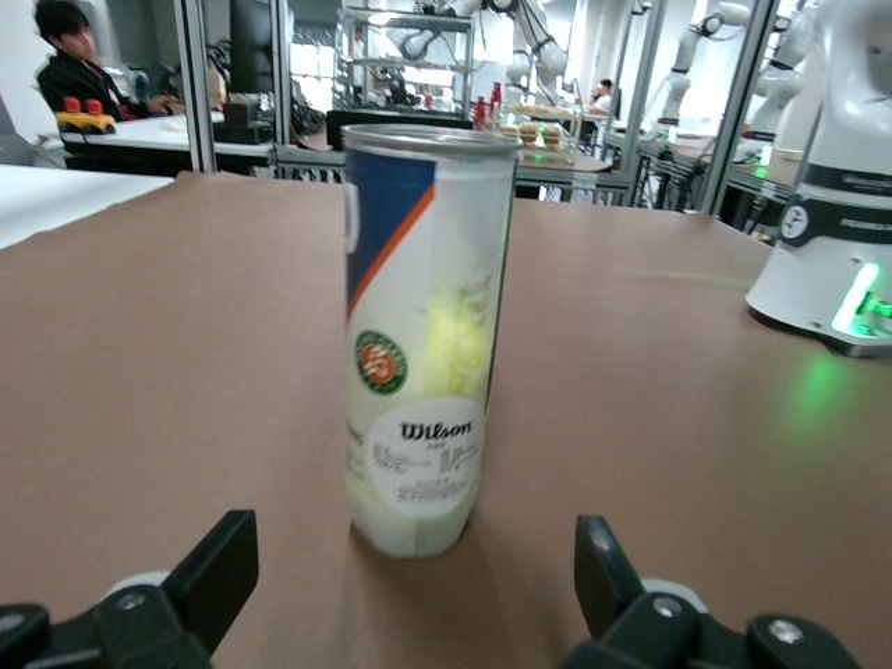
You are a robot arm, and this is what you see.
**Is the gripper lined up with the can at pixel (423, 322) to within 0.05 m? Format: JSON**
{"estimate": false}

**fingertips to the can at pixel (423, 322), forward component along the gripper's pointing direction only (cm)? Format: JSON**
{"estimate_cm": 5.8}

